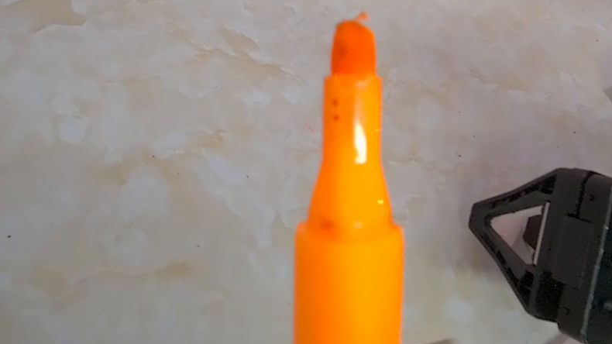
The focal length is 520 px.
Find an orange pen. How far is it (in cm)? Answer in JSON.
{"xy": [347, 271], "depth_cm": 6.6}
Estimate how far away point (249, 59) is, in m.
0.339
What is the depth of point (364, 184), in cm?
6.8
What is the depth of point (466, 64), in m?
0.398
